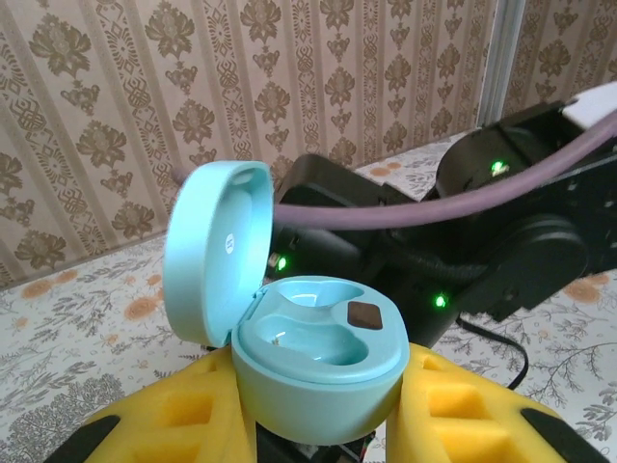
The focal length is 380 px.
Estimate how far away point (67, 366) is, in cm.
43.0
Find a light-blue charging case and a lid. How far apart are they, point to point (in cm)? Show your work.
Light-blue charging case: pixel (320, 375), depth ~ 6.6 cm
Lid: pixel (217, 246), depth ~ 9.2 cm
Offset across the image ~ 3.3 cm
Depth offset = 9.2 - 6.6 = 2.6 cm
Total distance = sqrt(offset across the image**2 + depth offset**2) = sqrt(3.3**2 + 2.6**2) = 4.2 cm
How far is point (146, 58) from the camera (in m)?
0.54
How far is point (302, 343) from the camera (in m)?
0.08
